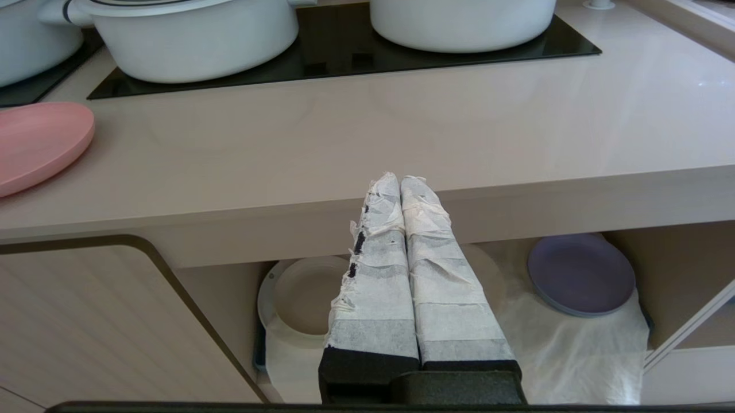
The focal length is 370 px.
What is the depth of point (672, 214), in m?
0.43
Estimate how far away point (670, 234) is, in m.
0.64
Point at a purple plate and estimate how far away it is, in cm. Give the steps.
Location: (580, 270)
Opposite edges: (531, 280), (633, 271)
Size in the image = √((633 − 531)² + (280 − 271)²) = 102 px
Real size ≈ 19.1 cm
Depth = focal length × real size / size in the image = 370 × 19.1 / 102 = 69.3 cm
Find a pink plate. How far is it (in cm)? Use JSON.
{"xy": [47, 129], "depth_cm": 50.3}
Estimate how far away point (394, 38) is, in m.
0.60
